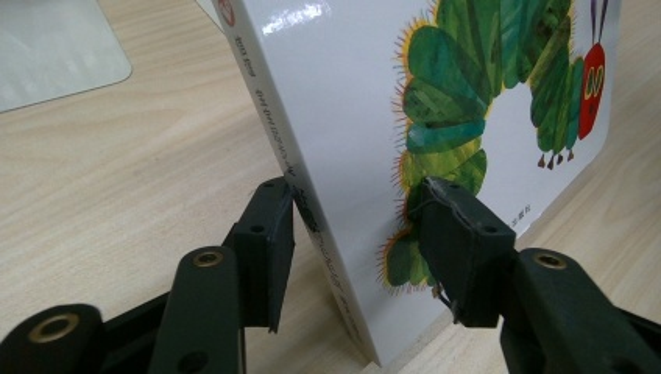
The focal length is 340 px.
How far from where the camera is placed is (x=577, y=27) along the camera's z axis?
14.8 centimetres

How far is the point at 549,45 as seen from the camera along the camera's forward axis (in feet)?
0.44

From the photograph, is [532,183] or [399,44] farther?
[532,183]

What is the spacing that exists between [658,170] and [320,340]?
9.68 inches

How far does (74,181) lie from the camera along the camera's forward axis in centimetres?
14.4

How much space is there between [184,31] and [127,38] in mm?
32

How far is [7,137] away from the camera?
0.487 feet

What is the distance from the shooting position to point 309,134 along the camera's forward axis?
0.08 m

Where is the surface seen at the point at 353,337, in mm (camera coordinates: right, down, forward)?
(9, 58, 130)

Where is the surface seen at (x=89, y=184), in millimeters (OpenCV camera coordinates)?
(-104, -1, 144)

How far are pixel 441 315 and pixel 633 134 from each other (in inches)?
8.19

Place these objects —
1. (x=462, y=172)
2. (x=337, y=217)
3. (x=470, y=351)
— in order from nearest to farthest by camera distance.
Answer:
(x=337, y=217) < (x=462, y=172) < (x=470, y=351)

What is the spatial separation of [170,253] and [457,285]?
11.1 cm

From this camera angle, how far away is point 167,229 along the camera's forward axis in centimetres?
14.1

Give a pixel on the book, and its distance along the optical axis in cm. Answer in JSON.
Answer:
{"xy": [367, 117], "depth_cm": 8.3}

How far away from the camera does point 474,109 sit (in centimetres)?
10.7

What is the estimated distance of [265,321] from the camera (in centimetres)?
7.6
